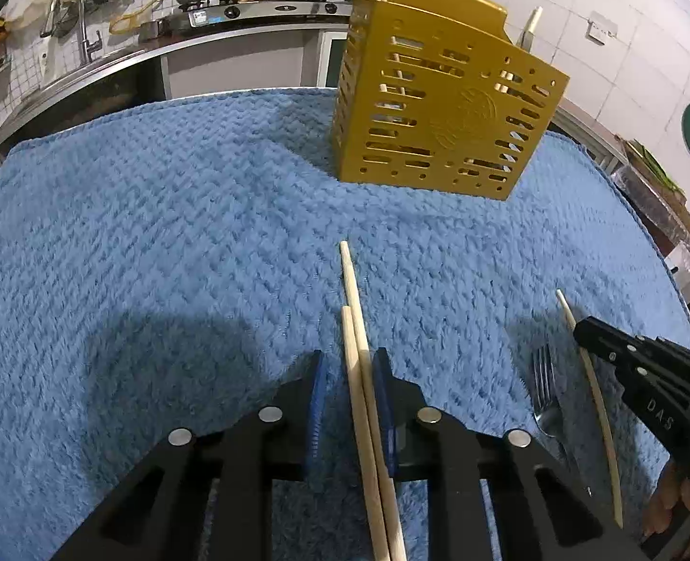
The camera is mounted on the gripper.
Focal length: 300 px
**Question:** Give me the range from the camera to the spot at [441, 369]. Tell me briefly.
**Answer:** 135mm, roughly.

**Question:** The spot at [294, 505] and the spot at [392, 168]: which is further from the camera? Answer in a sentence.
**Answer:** I think the spot at [392, 168].

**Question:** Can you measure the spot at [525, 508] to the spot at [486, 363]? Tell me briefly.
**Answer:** Roughly 105mm in a straight line.

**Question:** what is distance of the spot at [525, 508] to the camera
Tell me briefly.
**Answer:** Close to 41mm.

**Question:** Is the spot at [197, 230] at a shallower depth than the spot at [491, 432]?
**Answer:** no

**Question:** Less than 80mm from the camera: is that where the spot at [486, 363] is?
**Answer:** no

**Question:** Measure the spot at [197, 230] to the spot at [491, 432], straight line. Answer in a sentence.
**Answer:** They're about 194mm apart.

